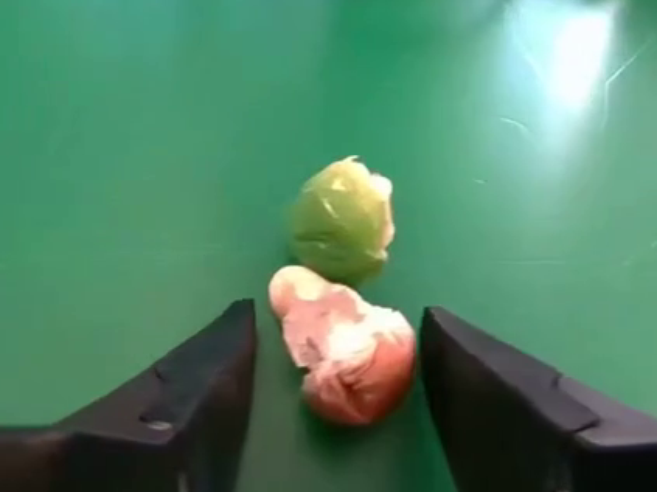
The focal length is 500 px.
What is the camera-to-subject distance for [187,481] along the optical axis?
56 millimetres

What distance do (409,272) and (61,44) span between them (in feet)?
0.420

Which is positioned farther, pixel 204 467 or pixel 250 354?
pixel 250 354

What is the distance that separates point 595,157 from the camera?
0.157 metres

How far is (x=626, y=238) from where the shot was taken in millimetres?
140

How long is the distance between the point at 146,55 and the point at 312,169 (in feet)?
0.224

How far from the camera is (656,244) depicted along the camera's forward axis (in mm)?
140

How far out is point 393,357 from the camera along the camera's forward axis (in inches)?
3.52

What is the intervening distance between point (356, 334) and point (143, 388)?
3.8cm

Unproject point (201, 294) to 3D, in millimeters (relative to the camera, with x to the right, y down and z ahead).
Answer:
(-29, 11, 113)

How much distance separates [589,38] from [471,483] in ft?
0.585

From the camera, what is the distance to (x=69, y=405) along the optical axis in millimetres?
95

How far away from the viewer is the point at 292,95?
0.155m

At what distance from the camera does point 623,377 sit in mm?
116

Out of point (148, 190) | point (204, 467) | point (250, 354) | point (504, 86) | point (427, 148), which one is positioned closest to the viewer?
point (204, 467)

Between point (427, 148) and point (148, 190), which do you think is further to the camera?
point (427, 148)

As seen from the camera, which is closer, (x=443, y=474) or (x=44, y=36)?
(x=443, y=474)

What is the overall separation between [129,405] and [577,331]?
10.2 cm

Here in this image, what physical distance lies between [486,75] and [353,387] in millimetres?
129

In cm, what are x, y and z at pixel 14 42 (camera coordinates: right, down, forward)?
(-9.8, -6.4, 15.0)

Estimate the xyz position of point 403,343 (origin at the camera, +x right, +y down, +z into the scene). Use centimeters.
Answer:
(1.3, 1.8, 9.2)

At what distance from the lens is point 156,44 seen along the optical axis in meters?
0.158

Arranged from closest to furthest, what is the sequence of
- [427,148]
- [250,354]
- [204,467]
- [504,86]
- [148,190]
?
[204,467]
[250,354]
[148,190]
[427,148]
[504,86]
